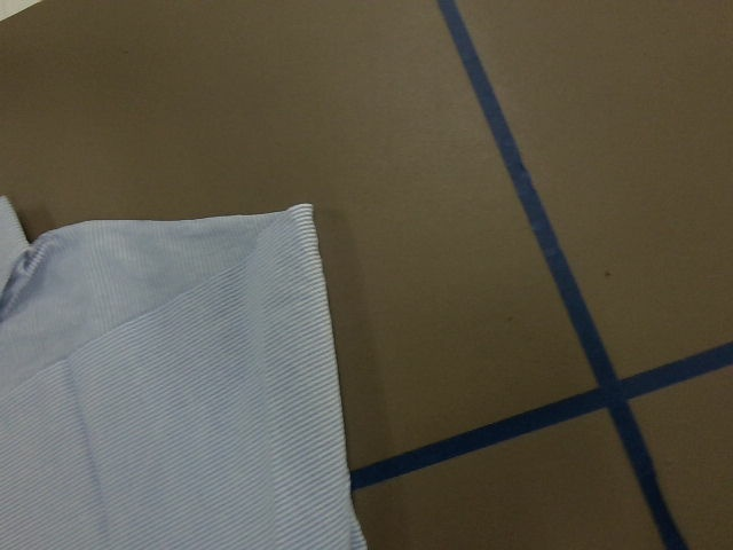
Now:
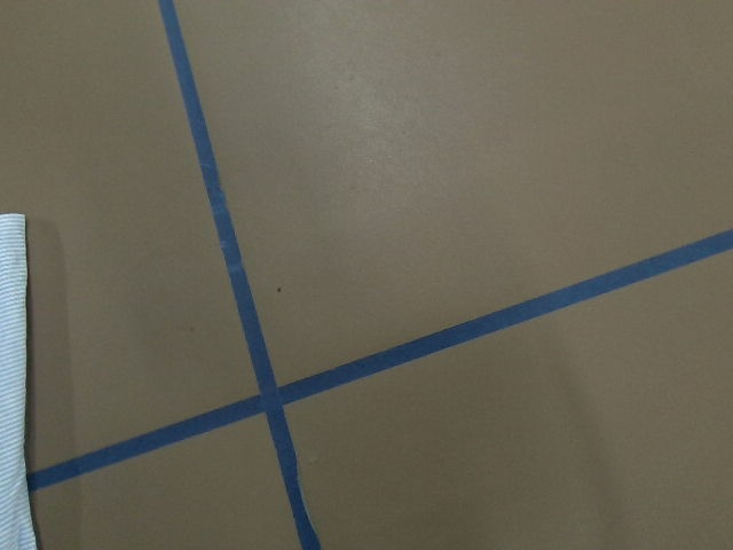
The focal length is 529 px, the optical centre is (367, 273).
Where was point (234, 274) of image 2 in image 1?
[550, 258]
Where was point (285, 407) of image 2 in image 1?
[630, 401]
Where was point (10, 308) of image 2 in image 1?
[318, 298]
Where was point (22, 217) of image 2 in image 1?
[311, 206]
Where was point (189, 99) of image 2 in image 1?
[473, 73]
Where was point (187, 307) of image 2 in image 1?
[501, 295]
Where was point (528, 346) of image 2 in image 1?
out of view
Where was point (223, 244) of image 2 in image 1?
[534, 226]
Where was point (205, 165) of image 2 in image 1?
[501, 142]
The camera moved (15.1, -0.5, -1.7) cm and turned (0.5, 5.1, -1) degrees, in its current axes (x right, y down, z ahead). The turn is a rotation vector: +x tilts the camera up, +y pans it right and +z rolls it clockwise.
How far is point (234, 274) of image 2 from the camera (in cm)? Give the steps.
Match in image 1: (550, 258)
Lens distortion: small
With the camera's turn undone = (550, 258) rotated by (-0.5, -5.1, 1) degrees = (499, 266)
Parallax in x = 499 - 234 = 265 px
Pixels from centre = 499 - 367 = 132 px
Depth = (focal length × move right - pixels from centre × move ahead) / parallax = (529 × 15.1 - 132 × (-1.7)) / 265 = (7987.9 - (-224.4)) / 265 = 8212.3 / 265 = 31.0 cm
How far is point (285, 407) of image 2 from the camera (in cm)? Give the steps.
Match in image 1: (630, 401)
Lens distortion: small
With the camera's turn undone = (630, 401) rotated by (-0.5, -5.1, 1) degrees = (572, 405)
Parallax in x = 572 - 285 = 287 px
Pixels from centre = 572 - 367 = 205 px
Depth = (focal length × move right - pixels from centre × move ahead) / parallax = (529 × 15.1 - 205 × (-1.7)) / 287 = (7987.9 - (-348.5)) / 287 = 8336.4 / 287 = 29.0 cm
